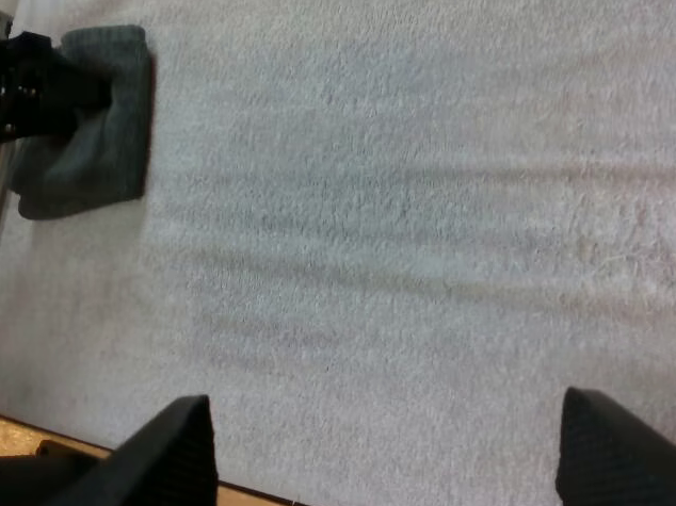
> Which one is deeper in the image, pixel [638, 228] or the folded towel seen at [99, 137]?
the folded towel seen at [99, 137]
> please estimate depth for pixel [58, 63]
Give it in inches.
approx. 21.1 in
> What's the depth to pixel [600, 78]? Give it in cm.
approx. 35.7 cm
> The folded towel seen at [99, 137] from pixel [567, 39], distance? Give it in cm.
approx. 38.0 cm
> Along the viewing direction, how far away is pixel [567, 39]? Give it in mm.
approx. 372 mm
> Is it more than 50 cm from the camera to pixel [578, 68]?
no
